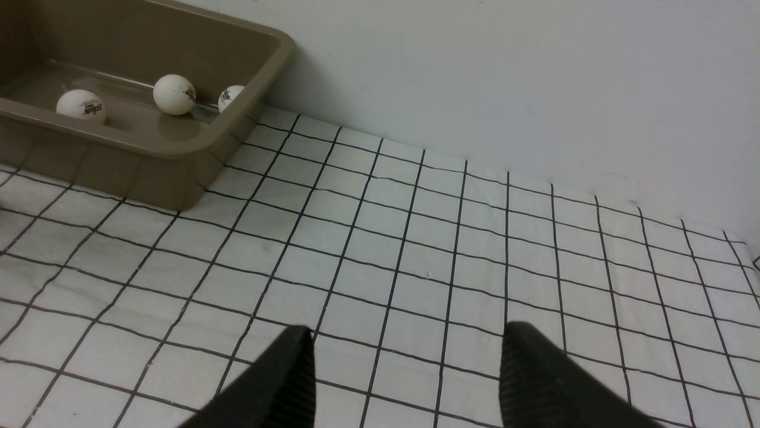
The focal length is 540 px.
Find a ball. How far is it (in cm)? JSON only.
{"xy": [173, 88], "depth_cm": 52.5}
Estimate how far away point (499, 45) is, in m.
0.50
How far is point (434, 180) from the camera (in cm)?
55.6
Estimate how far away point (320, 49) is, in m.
0.54
